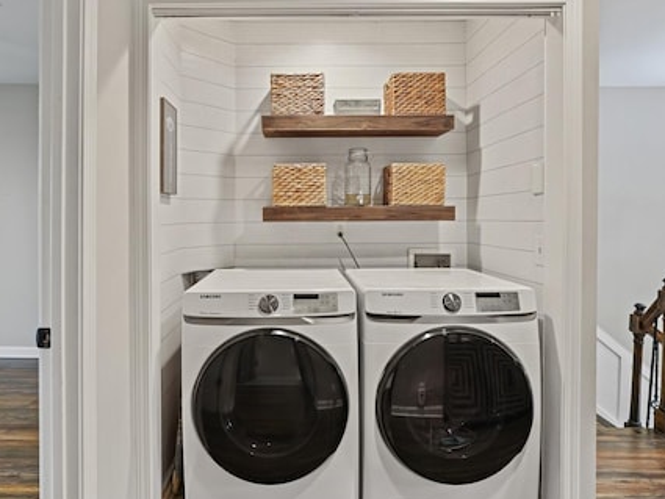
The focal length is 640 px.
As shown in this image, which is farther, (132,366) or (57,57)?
(132,366)

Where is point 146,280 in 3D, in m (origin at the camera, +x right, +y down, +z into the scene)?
(-0.67, 0.11, 2.28)

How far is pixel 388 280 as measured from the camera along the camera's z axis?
2.81m

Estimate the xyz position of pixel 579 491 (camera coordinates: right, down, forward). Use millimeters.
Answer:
(902, 887, 2430)

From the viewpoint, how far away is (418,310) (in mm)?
2466

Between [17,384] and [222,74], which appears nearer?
[222,74]

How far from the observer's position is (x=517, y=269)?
286cm

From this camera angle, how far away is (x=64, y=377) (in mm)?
1725

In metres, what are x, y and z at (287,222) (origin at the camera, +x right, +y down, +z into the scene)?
(-0.25, -0.15, 3.54)

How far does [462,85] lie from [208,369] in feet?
6.97

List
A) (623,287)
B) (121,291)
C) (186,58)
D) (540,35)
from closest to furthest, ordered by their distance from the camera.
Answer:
(121,291)
(540,35)
(186,58)
(623,287)

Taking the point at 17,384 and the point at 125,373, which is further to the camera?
the point at 17,384

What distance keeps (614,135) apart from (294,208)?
374cm

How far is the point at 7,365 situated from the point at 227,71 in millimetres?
3431

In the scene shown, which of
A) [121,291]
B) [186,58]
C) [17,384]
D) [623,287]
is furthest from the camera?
[623,287]

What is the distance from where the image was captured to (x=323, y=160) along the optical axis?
11.6 feet

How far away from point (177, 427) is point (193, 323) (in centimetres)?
83

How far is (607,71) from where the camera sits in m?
5.18

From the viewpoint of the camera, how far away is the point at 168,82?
2.70m

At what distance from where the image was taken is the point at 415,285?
261 centimetres

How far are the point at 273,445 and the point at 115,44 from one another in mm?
1535

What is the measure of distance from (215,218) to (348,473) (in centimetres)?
151

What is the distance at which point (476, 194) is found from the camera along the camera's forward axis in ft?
11.3
